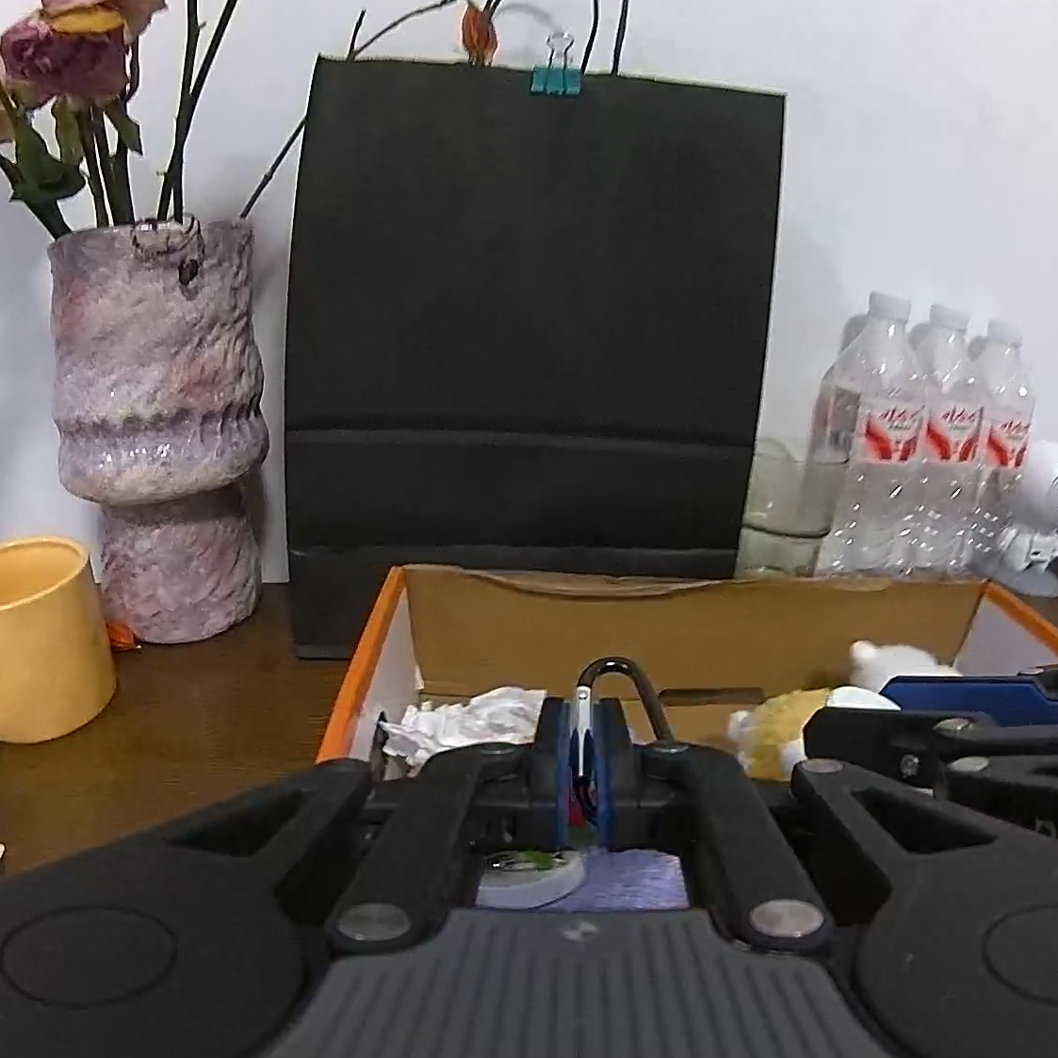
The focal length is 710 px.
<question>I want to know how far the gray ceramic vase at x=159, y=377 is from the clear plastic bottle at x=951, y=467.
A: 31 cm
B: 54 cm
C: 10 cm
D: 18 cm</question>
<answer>B</answer>
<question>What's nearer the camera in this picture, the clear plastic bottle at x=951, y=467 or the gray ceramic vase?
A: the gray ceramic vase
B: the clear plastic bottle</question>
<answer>A</answer>
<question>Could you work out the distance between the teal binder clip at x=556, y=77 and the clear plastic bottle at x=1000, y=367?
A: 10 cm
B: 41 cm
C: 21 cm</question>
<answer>B</answer>
